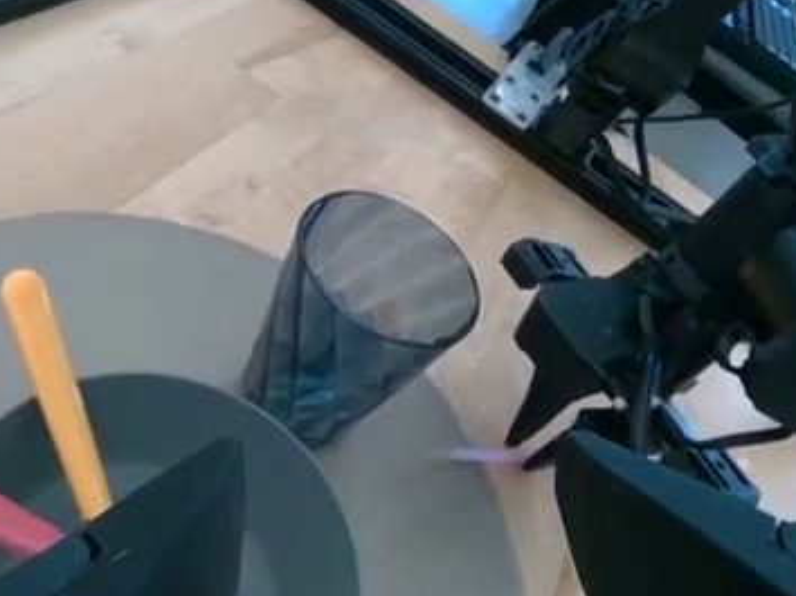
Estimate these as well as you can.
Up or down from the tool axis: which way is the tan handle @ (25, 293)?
down
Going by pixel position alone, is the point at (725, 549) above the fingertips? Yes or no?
no
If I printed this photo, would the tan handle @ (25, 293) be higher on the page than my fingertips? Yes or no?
yes
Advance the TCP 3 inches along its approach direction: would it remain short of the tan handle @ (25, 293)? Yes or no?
yes
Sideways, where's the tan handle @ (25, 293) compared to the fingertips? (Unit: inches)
left: 4.9 inches
